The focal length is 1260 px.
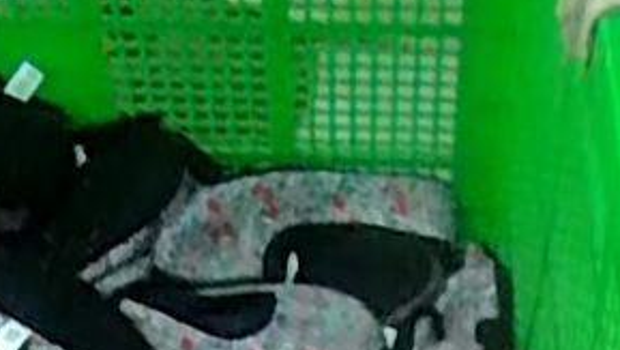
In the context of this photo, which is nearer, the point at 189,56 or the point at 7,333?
the point at 7,333

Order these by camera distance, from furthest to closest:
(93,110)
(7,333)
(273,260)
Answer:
(93,110) > (273,260) > (7,333)

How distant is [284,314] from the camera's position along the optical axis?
3.308 ft

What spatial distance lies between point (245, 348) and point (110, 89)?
1.025 ft

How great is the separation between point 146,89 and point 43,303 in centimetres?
23.5

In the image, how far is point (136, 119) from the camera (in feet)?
3.792

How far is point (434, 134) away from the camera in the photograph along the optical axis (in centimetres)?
117.2

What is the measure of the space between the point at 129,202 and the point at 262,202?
13.8 centimetres

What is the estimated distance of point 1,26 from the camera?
115.6cm

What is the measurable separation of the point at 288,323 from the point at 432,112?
0.268 m

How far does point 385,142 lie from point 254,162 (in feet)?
0.415

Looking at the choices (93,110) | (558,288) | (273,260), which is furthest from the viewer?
(93,110)

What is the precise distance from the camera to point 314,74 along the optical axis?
1158mm

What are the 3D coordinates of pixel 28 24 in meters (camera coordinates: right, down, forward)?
(-0.260, -0.139, 1.149)

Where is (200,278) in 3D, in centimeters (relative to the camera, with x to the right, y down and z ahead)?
(-9.6, 9.0, 109.8)

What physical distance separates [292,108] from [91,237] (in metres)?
0.226

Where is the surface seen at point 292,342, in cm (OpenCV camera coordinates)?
(-1.4, 13.3, 99.8)

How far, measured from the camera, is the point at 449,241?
112.5 cm

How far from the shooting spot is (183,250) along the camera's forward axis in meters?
1.092

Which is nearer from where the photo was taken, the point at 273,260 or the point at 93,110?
the point at 273,260

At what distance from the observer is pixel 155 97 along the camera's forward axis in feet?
3.885

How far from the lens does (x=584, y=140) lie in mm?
755

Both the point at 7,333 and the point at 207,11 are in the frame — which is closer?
the point at 7,333
